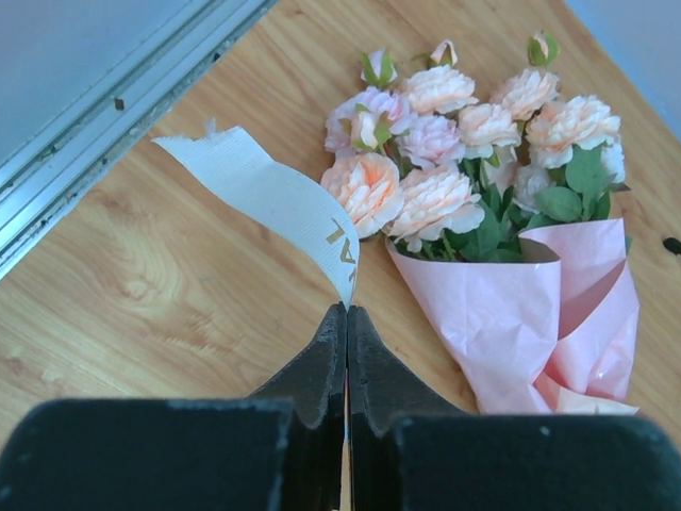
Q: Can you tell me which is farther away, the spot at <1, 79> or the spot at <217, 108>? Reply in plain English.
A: Looks like the spot at <217, 108>.
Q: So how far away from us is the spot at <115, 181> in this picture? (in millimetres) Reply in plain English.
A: Roughly 340 millimeters from the viewpoint.
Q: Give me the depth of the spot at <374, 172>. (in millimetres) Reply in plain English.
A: Depth: 334 millimeters.
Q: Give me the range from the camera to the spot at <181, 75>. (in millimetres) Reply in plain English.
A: Estimated at 385 millimeters.
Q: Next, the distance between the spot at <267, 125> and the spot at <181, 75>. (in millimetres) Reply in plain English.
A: Around 85 millimeters, point to point.
